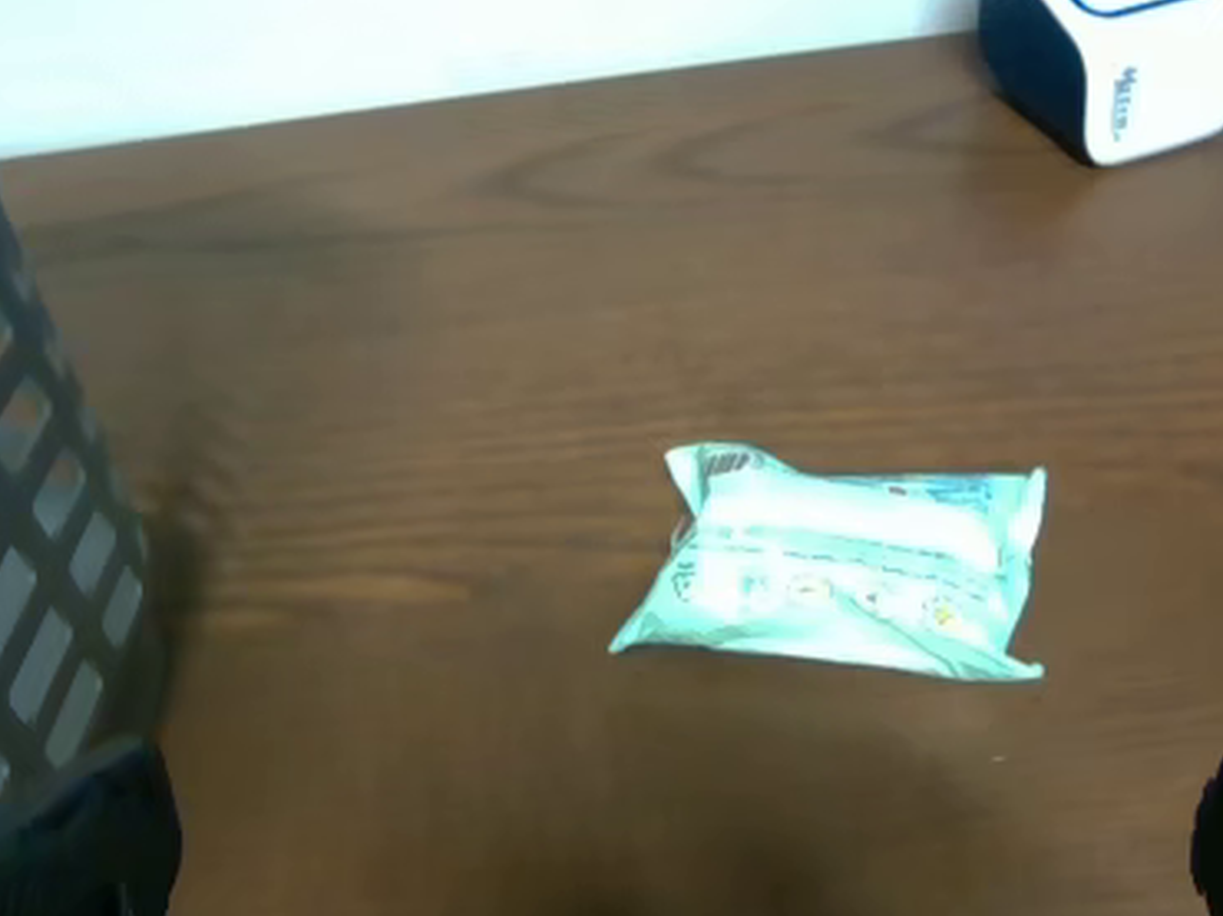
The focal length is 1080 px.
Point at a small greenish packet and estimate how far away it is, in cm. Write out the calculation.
Location: (851, 570)
Opposite edges: (674, 547), (1030, 577)
Size in the image = √((1030 - 674)² + (577 - 547)²) = 357 px
Actual size ≈ 10.9 cm
Depth = focal length · actual size / size in the image = 1080 · 10.9 / 357 = 33.0 cm
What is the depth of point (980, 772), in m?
0.292
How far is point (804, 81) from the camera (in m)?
0.571
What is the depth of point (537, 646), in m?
0.332
